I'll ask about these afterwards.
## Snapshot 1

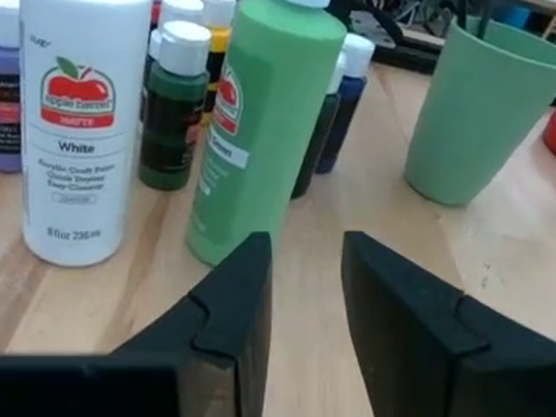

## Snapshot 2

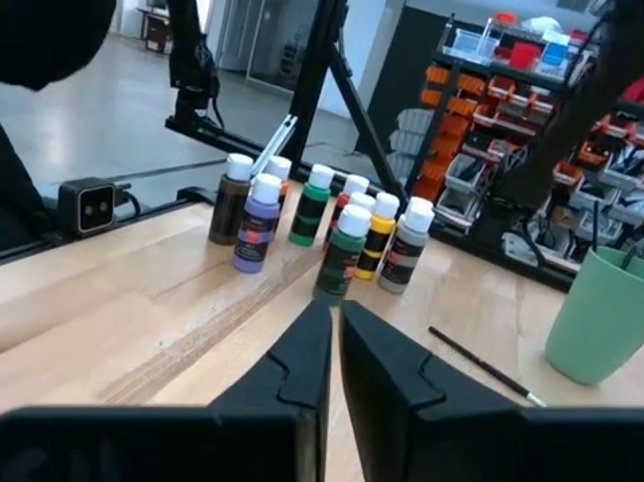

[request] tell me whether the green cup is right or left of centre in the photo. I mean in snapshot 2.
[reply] right
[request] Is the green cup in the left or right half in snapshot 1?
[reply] right
